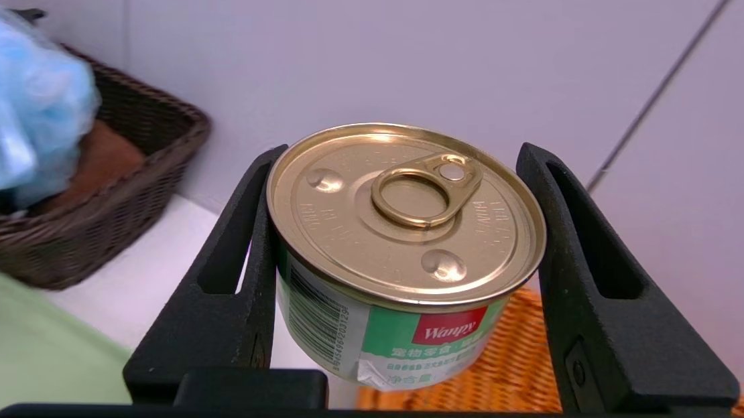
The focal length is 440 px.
Q1. how wide would u say the small squat round tin can is
A1. about 5.8 cm

Q2. Kindly provide the distance between the brown towel at x=110, y=157 and the green tray at x=15, y=353.
A2. about 14.7 cm

Q3. What's the depth of the small squat round tin can in this frame?
A3. about 9.1 cm

